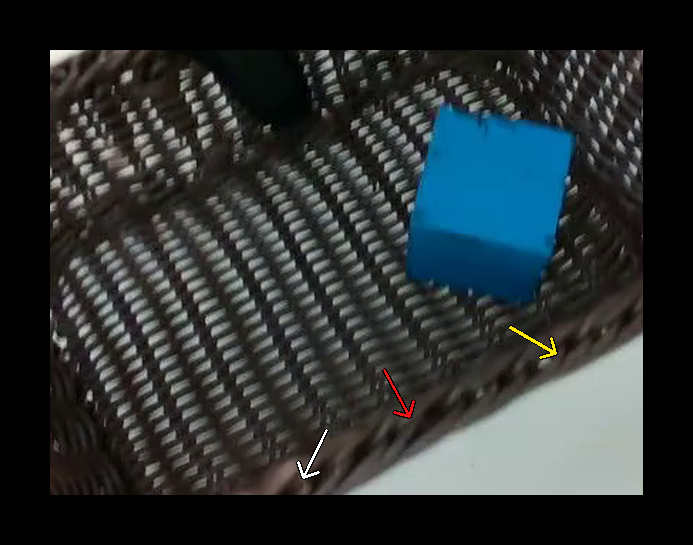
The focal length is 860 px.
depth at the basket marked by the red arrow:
270 millimeters.
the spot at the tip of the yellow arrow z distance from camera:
275 millimeters.
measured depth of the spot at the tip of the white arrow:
263 millimeters.
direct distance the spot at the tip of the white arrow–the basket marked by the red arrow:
38 millimeters.
